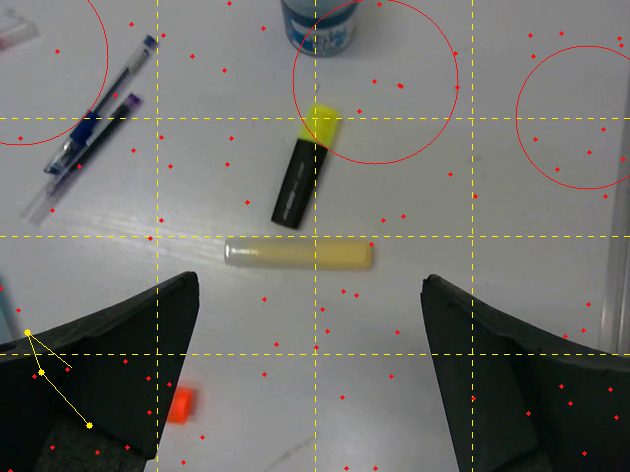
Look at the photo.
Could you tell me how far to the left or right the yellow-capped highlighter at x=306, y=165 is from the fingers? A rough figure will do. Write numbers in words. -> One centimetre to the left.
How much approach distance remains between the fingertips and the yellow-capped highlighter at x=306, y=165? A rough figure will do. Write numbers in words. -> Sixteen centimetres.
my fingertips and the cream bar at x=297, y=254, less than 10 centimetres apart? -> No.
